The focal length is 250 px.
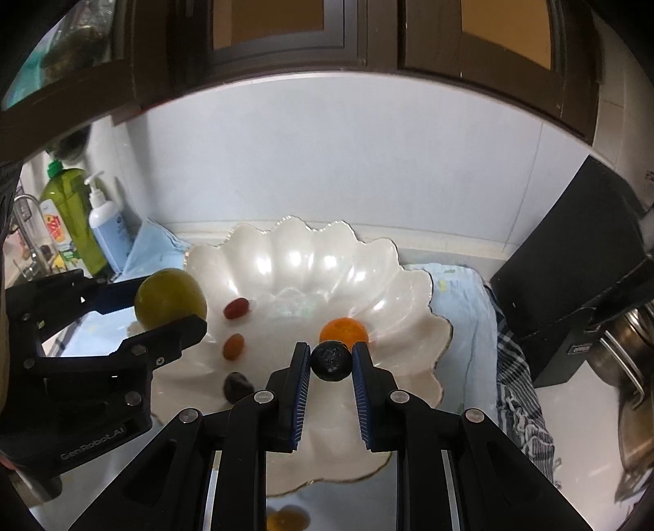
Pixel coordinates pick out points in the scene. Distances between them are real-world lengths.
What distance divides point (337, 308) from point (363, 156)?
6.63 inches

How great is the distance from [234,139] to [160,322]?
227 mm

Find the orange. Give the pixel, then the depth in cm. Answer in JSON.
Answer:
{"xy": [344, 330], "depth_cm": 21.3}

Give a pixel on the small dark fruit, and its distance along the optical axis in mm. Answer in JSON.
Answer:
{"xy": [331, 362], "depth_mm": 112}

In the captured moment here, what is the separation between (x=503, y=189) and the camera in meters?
0.243

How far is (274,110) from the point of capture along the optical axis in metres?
0.219

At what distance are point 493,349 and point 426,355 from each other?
0.106m

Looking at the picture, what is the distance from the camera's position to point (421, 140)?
0.741ft

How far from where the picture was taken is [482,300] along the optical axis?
24.8 cm

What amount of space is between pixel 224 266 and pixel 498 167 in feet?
1.131

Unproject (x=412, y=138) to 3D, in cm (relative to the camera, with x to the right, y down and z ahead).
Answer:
(8.6, -15.1, 22.6)

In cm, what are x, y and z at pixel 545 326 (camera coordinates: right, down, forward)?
(21.0, 4.5, 17.7)

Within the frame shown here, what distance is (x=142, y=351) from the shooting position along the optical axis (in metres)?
0.086

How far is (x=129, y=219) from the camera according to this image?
332mm

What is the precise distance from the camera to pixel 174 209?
31.6cm

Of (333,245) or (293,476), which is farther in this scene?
(333,245)

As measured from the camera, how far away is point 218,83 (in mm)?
240

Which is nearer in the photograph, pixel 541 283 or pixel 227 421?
pixel 227 421

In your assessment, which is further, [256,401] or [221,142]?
[221,142]
